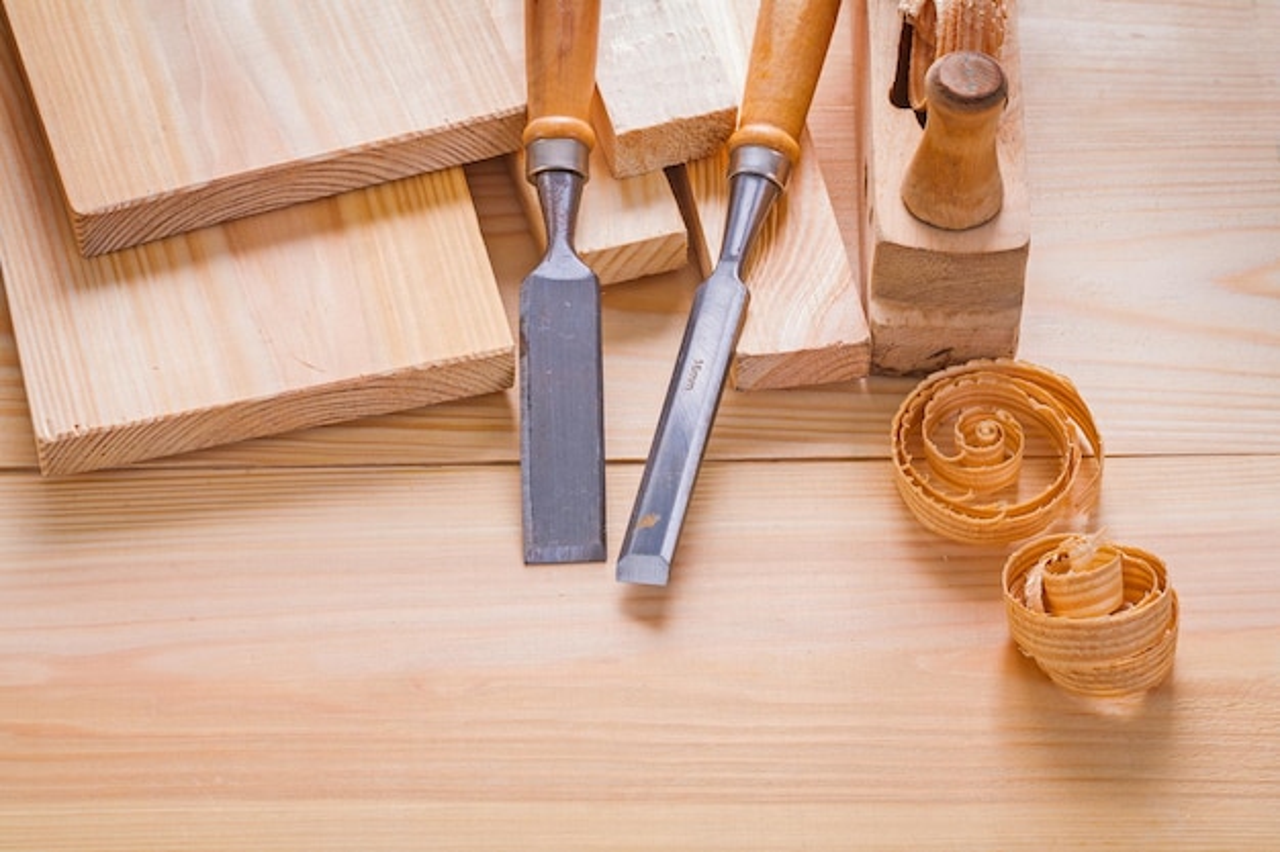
What's the span of the chisel metal blade at pixel (698, 381) along its longest direction?
Answer:
13.3 centimetres.
How wide should I open the fingers to get around the chisel metal blade at pixel (698, 381)?
Answer:
1.5 centimetres.
Not the pixel distance, the real one: how far is the chisel metal blade at pixel (698, 381) from the curled wood shaving at pixel (992, 450)?
Answer:
9.2 centimetres.
Measured side to side, is the curled wood shaving at pixel (992, 450) larger than 3 centimetres?
Answer:
Yes.
How far away from the viewer does the curled wood shaving at pixel (992, 450) sit?
Answer:
83.3 centimetres.
